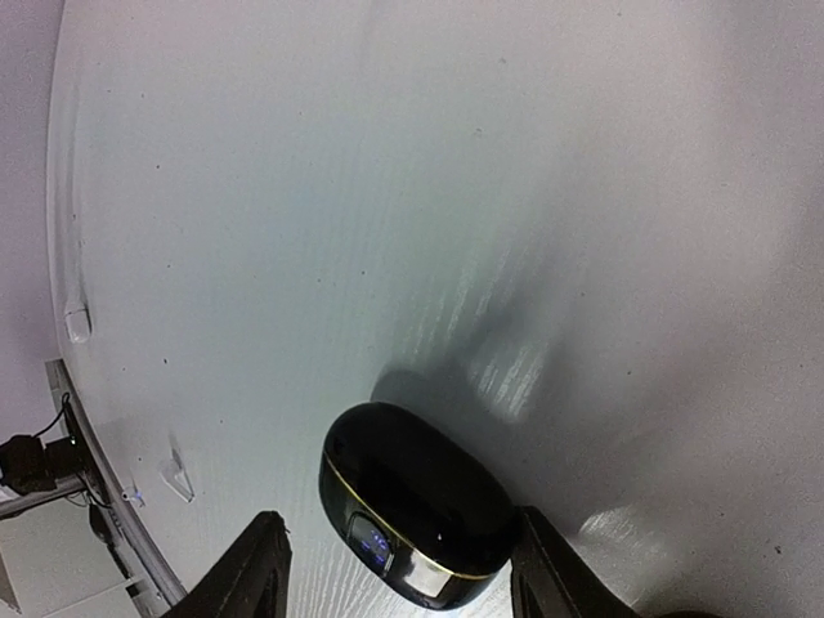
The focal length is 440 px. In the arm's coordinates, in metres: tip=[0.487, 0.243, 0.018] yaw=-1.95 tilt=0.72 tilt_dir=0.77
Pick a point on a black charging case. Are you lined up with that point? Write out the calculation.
Black charging case: pixel (419, 502)
Spot straight below the gripper: (400, 535)
Offset right in the image ≈ 0.007 m
Offset up in the image ≈ 0.013 m
Image right, in the arm's axes = (cos(yaw), sin(yaw)) = (cos(-1.95), sin(-1.95)) = (-0.370, -0.929)
Image up, in the arm's axes = (-sin(yaw), cos(yaw)) = (0.929, -0.370)
Move = offset right × image right + offset up × image up = 0.007 × (-0.370, -0.929) + 0.013 × (0.929, -0.370) = (0.009, -0.011) m
Target = tip + move = (0.487, 0.243) + (0.009, -0.011) = (0.496, 0.232) m
Distance to move = √(0.009² + (-0.011)²) = 0.014 m
Lined up (within 0.02 m)? 0.014 < 0.02, so yes
